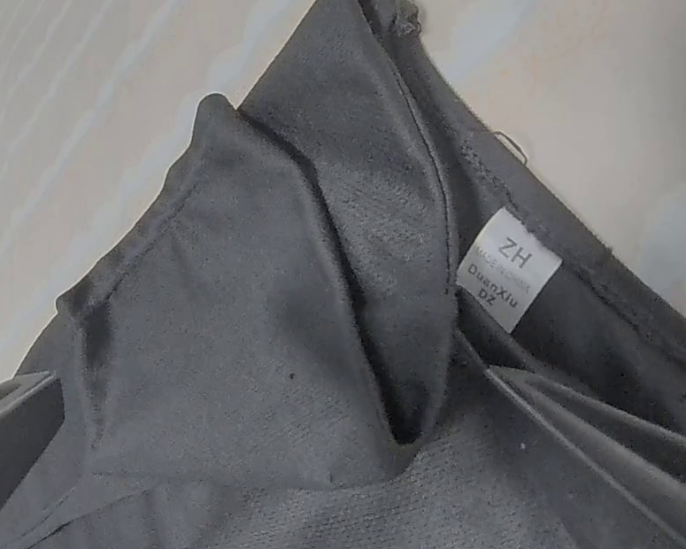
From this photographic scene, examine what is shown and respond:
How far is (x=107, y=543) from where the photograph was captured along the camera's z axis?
0.203 m

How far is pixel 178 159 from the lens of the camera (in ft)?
0.592

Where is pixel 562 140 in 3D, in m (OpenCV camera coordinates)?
(0.058, -0.032, 0.111)

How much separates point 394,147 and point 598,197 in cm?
5.4

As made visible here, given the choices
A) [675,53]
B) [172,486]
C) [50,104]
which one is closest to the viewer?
[675,53]

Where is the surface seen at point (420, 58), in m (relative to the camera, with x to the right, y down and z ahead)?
(0.025, -0.063, 0.128)

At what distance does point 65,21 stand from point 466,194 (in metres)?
0.363

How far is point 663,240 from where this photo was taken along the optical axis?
10.0 cm

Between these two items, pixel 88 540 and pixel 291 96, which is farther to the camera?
pixel 88 540

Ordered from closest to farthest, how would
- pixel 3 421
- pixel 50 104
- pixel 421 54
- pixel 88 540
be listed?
1. pixel 3 421
2. pixel 421 54
3. pixel 88 540
4. pixel 50 104

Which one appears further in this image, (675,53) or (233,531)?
(233,531)

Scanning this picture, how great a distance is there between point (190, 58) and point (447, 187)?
14.8 centimetres

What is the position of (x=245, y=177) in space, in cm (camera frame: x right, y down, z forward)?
(-3.3, -3.3, 15.4)

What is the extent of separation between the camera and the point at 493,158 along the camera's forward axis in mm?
116

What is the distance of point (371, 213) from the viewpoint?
130mm

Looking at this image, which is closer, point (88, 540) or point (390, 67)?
point (390, 67)

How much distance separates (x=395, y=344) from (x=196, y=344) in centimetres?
8.1

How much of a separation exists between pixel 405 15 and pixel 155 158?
137mm

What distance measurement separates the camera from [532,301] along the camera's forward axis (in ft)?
0.366

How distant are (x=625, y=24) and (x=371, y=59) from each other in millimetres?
70

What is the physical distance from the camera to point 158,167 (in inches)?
7.89

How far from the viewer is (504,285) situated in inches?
4.51

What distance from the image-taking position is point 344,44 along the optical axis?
12.5 centimetres
